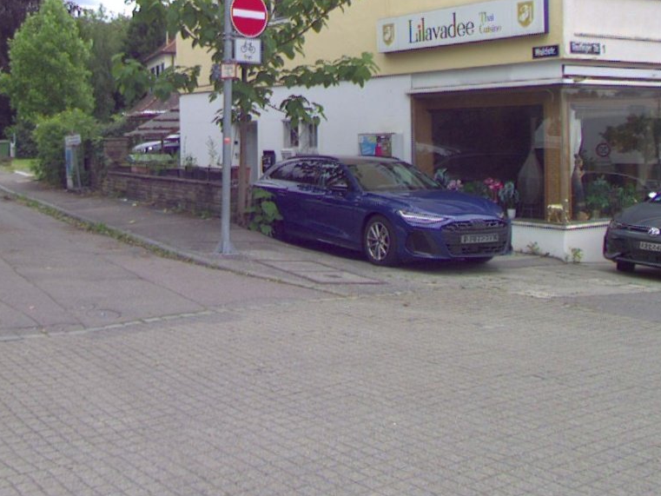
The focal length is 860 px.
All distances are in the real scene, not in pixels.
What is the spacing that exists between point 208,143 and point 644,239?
441 inches

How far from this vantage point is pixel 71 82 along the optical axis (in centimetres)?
4334

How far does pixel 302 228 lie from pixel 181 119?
933cm

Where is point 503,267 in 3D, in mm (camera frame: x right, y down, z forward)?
(2256, 207, 12425)

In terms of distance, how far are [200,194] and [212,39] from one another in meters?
3.90

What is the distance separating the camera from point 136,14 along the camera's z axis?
13.6 m

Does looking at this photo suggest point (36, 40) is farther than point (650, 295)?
Yes

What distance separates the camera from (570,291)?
10.5 metres

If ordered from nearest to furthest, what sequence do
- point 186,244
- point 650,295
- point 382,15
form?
point 650,295 < point 186,244 < point 382,15

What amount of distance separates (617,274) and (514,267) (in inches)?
50.3

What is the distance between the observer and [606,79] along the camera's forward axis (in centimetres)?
1418

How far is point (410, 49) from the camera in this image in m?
15.8

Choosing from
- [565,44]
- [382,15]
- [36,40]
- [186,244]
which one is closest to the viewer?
[186,244]

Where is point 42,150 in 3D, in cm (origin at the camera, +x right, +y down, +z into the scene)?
(-765, -243, 2213)

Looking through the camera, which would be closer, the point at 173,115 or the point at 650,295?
the point at 650,295

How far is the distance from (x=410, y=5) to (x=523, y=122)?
15.6ft

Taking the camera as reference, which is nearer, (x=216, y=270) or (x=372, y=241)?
(x=216, y=270)

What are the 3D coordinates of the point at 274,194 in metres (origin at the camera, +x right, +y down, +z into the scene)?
(-0.92, -0.84, 14.22)

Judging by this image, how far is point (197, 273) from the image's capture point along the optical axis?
385 inches

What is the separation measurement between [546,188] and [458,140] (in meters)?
5.32

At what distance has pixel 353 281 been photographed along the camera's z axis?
9810 millimetres

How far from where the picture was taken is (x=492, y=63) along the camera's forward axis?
14.6 m

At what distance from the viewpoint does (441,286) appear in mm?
10141
